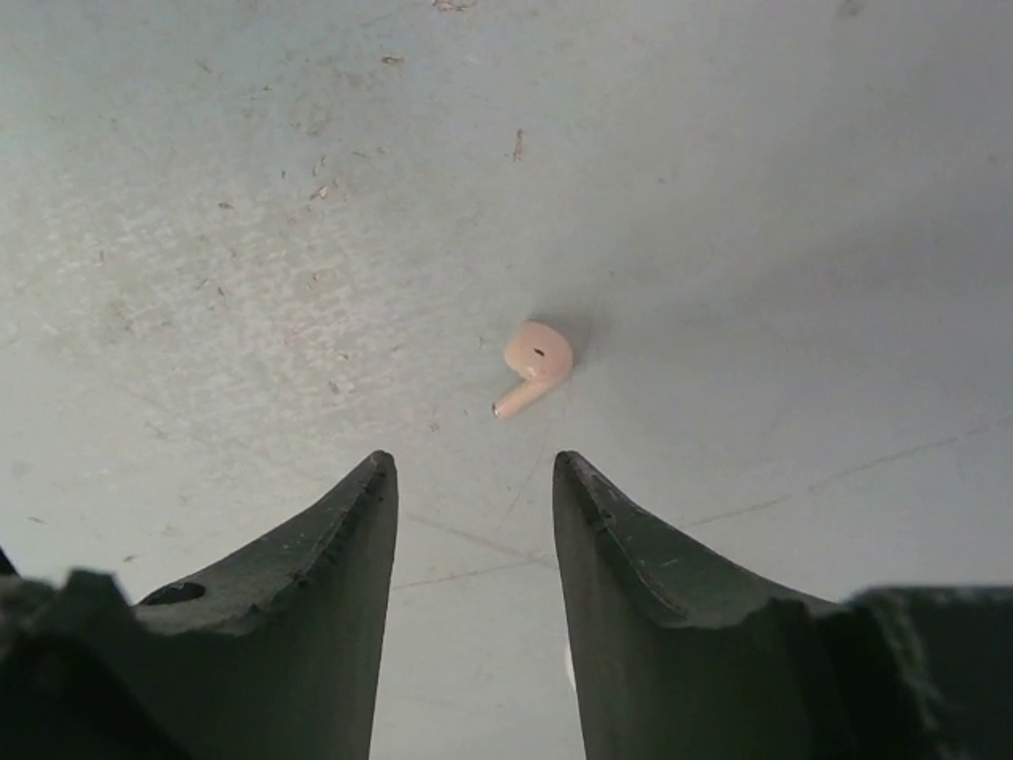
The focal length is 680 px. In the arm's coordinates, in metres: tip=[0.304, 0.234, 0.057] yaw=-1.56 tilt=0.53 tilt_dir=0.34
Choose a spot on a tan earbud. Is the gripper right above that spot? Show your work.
Tan earbud: pixel (540, 357)
Where the gripper would land: (506, 377)
Gap right in the picture ≈ 0.010 m
Gap up in the picture ≈ 0.009 m
Picture right, in the arm's axes = (cos(yaw), sin(yaw)) = (cos(-1.56), sin(-1.56)) = (0.011, -1.000)
Picture up, in the arm's axes = (-sin(yaw), cos(yaw)) = (1.000, 0.011)
Move = gap right · picture right + gap up · picture up = 0.010 · (0.011, -1.000) + 0.009 · (1.000, 0.011) = (0.009, -0.010) m
Target = tip + move = (0.304, 0.234) + (0.009, -0.010) = (0.313, 0.224) m
Distance to move = √(0.009² + (-0.010)²) = 0.013 m
Lined up (within 0.02 m)? 0.013 < 0.02, so yes
